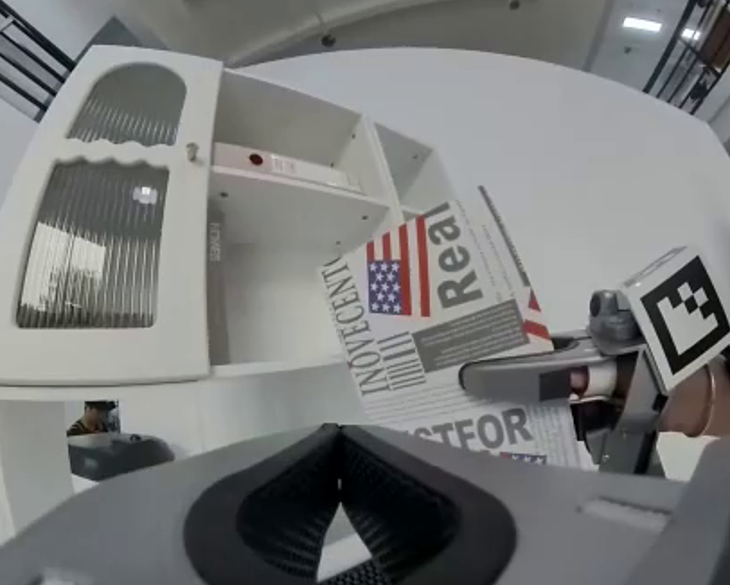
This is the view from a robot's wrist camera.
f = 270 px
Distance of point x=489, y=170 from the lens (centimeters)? 79.2 cm
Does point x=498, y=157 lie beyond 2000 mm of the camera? no
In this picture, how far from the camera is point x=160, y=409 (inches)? 43.4 in
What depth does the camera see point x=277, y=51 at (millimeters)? 2878 mm
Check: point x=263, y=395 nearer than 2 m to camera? yes
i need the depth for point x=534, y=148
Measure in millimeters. 755 mm
